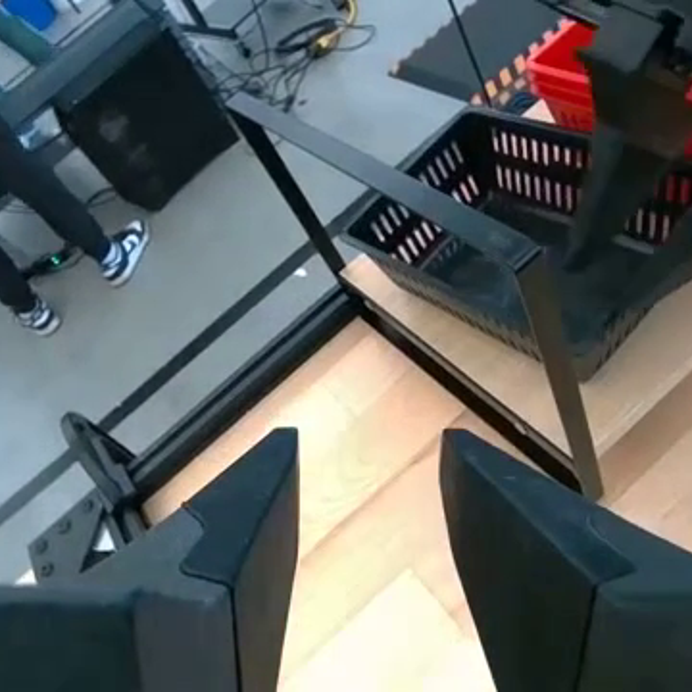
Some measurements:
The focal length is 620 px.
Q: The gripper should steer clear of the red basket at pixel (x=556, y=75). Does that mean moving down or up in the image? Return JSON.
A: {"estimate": "down"}
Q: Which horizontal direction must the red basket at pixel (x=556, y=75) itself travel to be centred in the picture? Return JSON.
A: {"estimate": "left"}
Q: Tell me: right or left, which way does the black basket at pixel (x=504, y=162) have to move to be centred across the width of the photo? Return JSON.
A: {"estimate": "left"}
